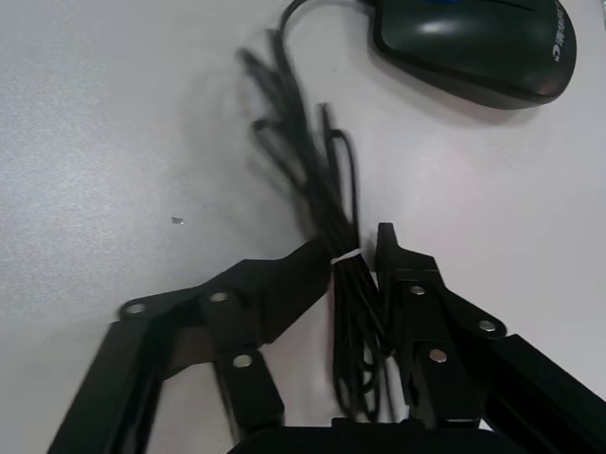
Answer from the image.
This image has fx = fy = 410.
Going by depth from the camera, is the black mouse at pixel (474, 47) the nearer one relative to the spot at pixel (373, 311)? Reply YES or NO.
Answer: NO
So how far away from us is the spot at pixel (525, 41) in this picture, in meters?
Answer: 0.177 m
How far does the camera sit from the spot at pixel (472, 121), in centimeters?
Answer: 18.8 cm
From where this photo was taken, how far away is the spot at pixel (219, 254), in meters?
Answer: 0.155 m
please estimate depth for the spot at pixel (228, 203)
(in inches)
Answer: 6.2 in
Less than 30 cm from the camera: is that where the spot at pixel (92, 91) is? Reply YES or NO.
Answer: YES
